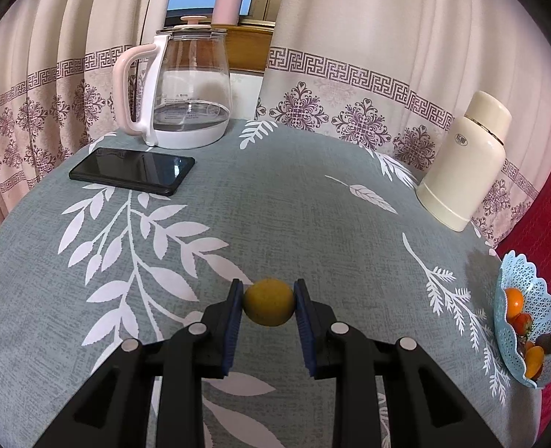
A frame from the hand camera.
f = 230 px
Prompt: Please identify which of the grey leaf-print tablecloth @ x=288, y=217 and the small yellow-green fruit @ x=268, y=302 is nearest the camera. Tell me briefly.
Response: The small yellow-green fruit, I think.

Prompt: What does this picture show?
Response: A black gripper holds a small round yellowish object above a grey leaf-patterned table, with a phone, a glass jug, a cream container and a bowl of fruit around it.

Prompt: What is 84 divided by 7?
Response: It is 12.

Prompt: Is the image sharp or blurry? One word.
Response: Sharp

Prompt: need distance the spot at pixel x=114, y=123 to the black phone @ x=133, y=171
Tell me briefly.
Response: 35.2 centimeters or so.

Prompt: the black phone @ x=133, y=171 further than 40 centimeters from cam
Response: Nope

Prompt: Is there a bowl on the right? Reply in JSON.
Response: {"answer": "yes"}

